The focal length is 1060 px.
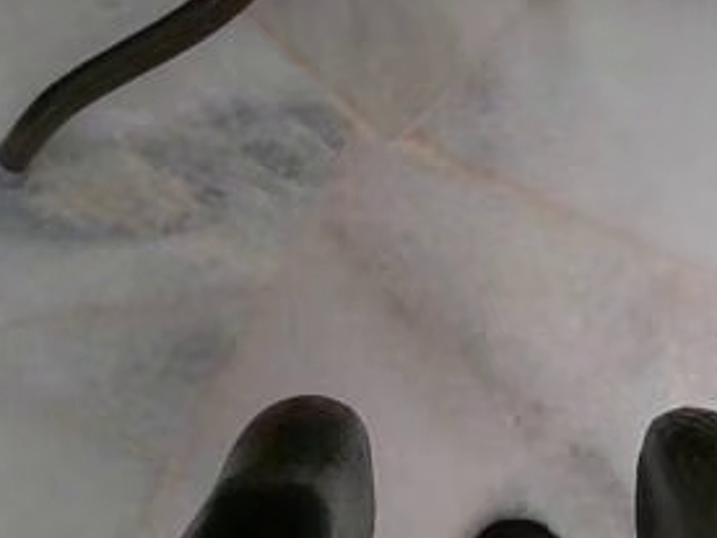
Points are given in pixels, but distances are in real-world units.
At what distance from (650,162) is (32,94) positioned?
41.6cm

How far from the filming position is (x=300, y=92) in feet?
2.311

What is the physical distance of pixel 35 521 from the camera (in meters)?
0.674

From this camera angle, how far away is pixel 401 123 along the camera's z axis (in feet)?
2.257

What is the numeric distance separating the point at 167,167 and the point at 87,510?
23.0cm

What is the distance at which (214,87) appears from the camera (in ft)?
2.350

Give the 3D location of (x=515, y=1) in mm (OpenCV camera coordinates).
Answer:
(103, -172, 692)

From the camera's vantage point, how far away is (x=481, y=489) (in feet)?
2.067

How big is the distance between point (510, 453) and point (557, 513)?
4.6 cm

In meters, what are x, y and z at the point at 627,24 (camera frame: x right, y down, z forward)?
(0.172, -0.155, 0.677)

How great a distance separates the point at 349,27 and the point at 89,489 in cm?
34.5

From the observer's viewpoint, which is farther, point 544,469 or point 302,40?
point 302,40

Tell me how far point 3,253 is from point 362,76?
0.267m

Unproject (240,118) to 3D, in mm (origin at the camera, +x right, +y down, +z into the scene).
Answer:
(-77, -98, 708)

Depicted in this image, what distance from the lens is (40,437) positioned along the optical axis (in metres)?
0.685

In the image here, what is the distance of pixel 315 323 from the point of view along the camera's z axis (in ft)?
2.198

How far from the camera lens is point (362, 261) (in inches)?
26.50

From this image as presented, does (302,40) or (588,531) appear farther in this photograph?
(302,40)

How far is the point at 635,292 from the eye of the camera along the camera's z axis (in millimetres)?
640
